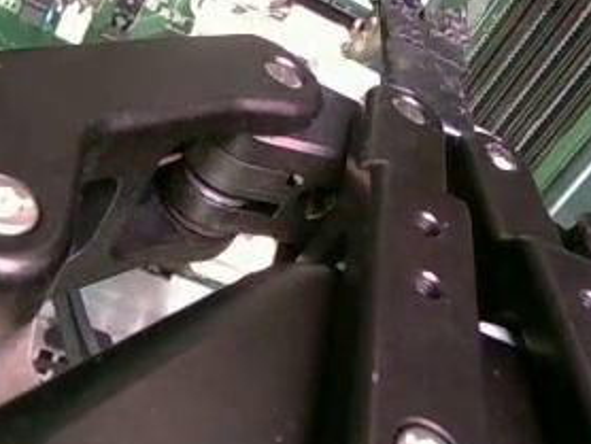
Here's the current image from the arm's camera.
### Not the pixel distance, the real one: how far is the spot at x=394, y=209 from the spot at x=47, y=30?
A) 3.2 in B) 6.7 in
B

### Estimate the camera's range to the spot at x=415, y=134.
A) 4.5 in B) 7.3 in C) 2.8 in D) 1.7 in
A

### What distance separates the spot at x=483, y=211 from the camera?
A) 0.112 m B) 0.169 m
A

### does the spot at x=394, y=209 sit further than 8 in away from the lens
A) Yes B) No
B

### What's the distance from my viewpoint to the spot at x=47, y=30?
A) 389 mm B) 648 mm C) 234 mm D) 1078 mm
C

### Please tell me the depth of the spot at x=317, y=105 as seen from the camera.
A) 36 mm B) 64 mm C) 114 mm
C

